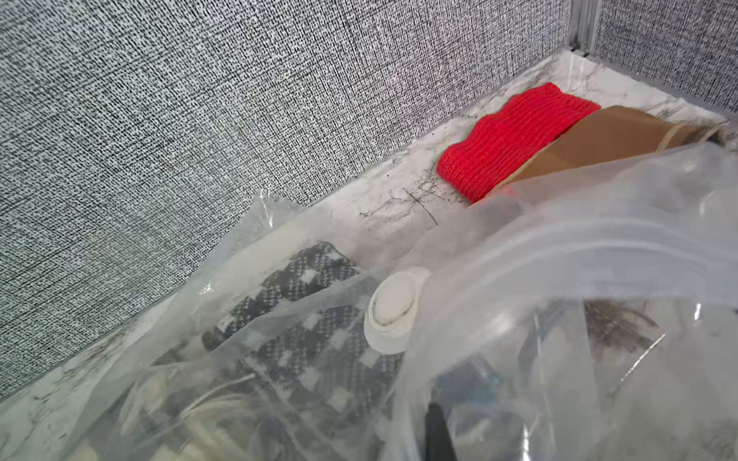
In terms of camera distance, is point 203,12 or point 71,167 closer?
point 203,12

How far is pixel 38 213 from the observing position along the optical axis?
16.94 inches

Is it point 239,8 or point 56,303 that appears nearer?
point 239,8

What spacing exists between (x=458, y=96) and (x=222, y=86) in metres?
0.35

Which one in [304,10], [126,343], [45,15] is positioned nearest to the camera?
[45,15]

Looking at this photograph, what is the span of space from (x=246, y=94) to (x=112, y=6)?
130 millimetres

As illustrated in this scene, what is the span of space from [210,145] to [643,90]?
606 millimetres

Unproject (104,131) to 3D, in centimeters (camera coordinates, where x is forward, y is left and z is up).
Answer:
(40.7, 28.4, 10.1)

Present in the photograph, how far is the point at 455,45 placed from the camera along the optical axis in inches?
19.49

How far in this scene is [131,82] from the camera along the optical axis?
0.39m

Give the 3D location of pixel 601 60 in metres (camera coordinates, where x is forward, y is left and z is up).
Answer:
(0.550, -0.428, 0.293)

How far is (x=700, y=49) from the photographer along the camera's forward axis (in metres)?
0.41

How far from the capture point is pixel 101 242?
0.48m

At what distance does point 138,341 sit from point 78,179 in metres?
0.19

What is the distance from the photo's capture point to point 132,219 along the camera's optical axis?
0.47m

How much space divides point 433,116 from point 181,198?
1.283 feet

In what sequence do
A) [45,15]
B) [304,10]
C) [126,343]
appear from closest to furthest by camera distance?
[45,15]
[304,10]
[126,343]

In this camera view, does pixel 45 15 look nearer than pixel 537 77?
Yes

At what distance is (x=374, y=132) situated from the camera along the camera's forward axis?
52.9 cm

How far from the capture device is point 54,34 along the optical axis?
34.7 cm

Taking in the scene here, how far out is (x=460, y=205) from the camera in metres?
0.42

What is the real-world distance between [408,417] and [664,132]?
40.6 centimetres

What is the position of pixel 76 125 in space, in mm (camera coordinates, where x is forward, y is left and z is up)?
(395, 301, 103)
